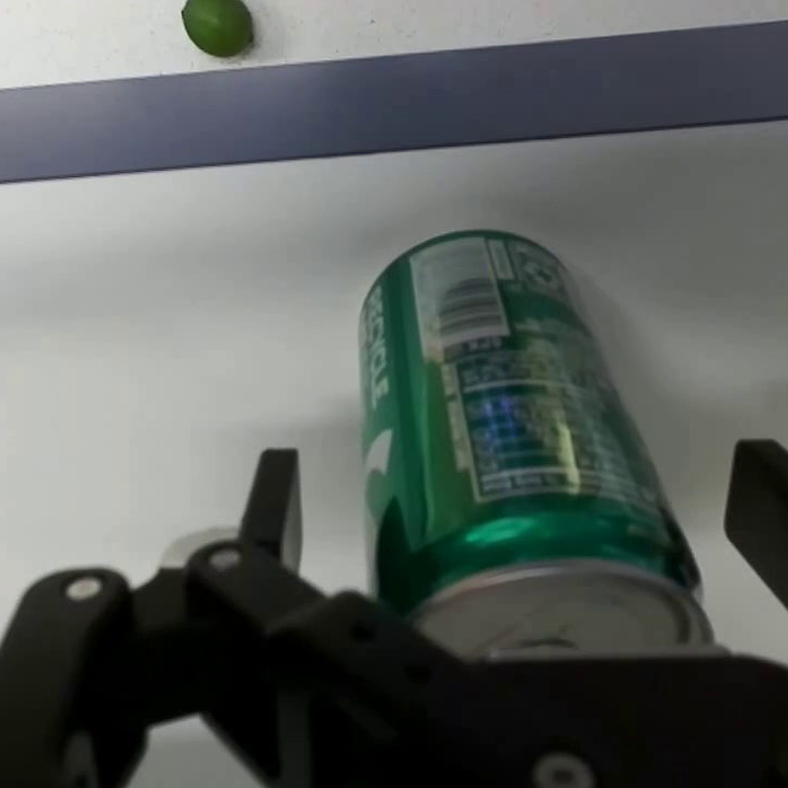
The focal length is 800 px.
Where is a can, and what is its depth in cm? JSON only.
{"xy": [529, 554], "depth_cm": 12.1}
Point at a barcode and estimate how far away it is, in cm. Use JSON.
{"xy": [456, 286], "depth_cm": 17.0}
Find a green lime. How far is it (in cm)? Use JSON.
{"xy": [228, 42], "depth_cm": 74.0}
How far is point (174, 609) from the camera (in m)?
0.112
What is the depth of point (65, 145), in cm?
19.8
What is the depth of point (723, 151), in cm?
18.3
